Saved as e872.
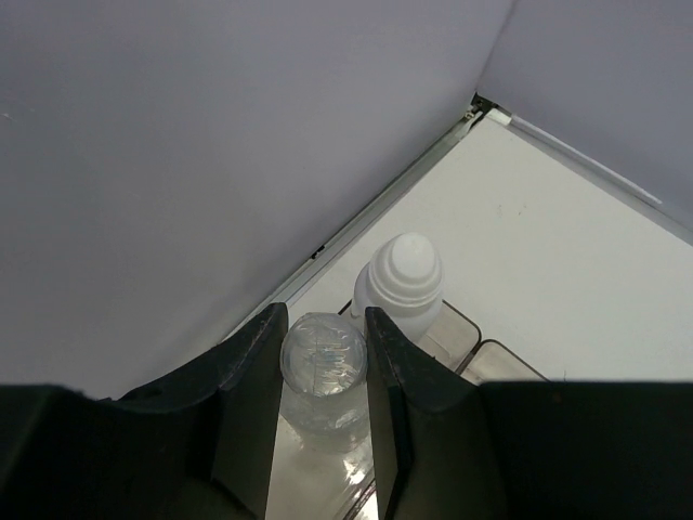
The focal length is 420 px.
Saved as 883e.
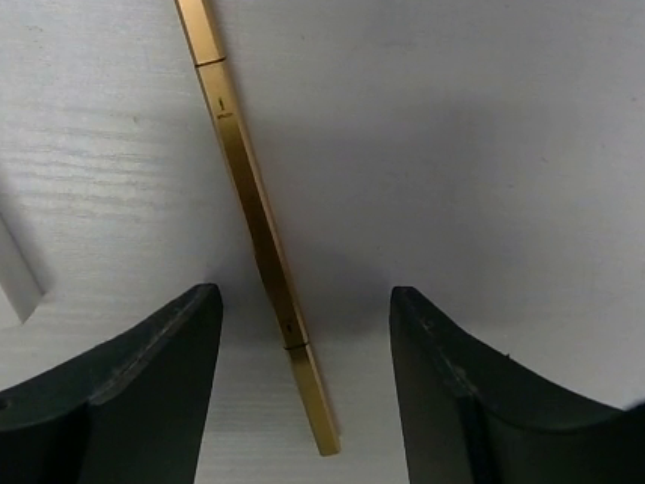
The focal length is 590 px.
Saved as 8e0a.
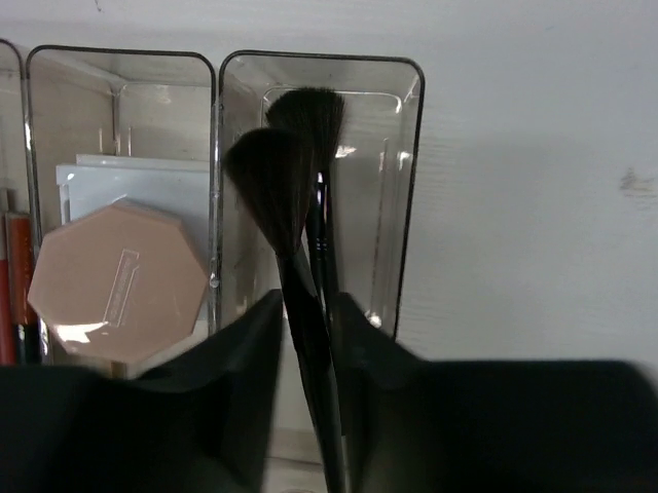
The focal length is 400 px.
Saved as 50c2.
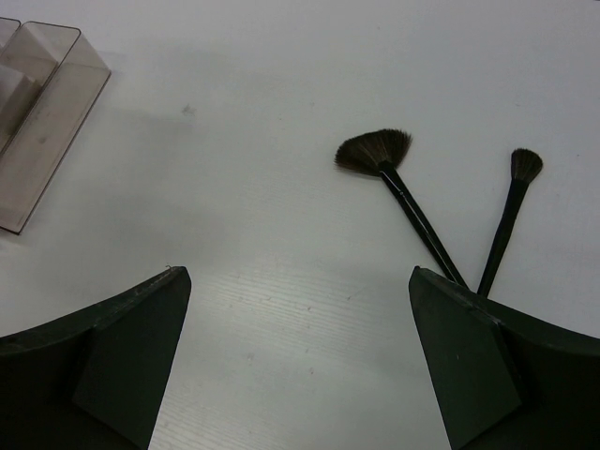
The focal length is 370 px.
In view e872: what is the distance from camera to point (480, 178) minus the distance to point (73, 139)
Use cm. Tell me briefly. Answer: Depth difference is 25.6 cm.
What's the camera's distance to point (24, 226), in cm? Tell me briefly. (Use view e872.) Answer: Around 15.7 cm.
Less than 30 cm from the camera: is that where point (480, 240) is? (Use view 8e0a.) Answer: Yep
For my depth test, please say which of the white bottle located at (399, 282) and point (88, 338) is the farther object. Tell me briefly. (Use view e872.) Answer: The more distant is point (88, 338).
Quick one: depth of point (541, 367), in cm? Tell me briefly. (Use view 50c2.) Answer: Close to 6.5 cm.
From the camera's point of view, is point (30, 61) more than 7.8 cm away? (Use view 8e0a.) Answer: Yep
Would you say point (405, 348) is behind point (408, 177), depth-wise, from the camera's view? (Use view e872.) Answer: Nope
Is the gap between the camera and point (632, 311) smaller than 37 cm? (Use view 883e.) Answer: Yep
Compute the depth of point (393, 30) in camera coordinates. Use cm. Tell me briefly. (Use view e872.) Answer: Looks like 27.1 cm.
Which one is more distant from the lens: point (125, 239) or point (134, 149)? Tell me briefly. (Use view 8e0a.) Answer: Point (134, 149) is deeper.
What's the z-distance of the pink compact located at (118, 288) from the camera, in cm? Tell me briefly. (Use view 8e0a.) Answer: The pink compact located at (118, 288) sits about 16.2 cm away.
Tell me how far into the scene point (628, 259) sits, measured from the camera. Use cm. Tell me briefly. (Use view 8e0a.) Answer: 21.2 cm or so.
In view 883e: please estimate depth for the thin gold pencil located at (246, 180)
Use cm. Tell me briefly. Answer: The depth is 13.3 cm.
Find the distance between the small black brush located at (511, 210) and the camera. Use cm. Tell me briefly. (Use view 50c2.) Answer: Around 32.9 cm.
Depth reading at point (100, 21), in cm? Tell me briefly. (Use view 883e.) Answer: About 11.8 cm from the camera.
